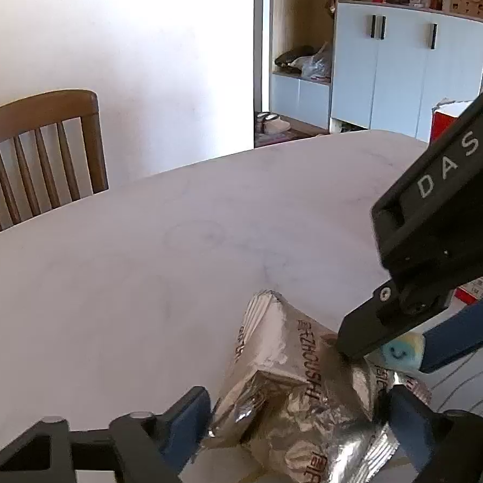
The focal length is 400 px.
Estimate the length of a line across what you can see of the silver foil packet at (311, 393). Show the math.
Actual span ≈ 4.9 cm
Opposite edges: (265, 468), (338, 352)
Span in the image = √((338 − 265)² + (468 − 352)²) = 137 px
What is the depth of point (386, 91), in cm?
207.6
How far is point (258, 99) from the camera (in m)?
2.818
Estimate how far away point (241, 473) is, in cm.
15.5
